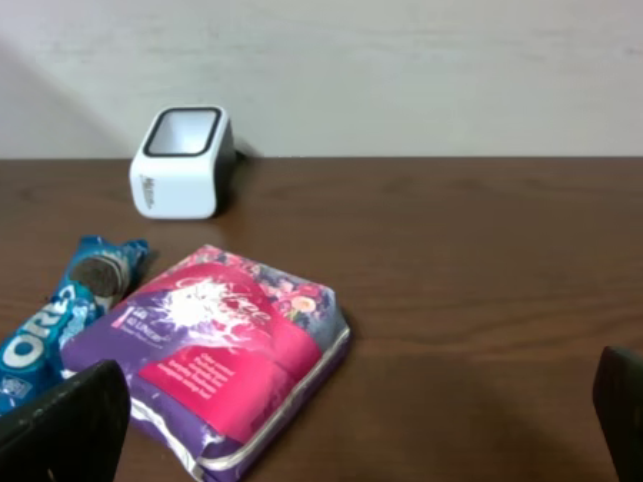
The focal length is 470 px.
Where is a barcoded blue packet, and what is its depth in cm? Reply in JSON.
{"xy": [17, 372], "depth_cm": 27.6}
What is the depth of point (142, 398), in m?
0.24
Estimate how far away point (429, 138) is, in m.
0.59
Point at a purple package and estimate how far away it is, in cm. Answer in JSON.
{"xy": [223, 338], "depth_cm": 25.5}
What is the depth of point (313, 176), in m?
0.56
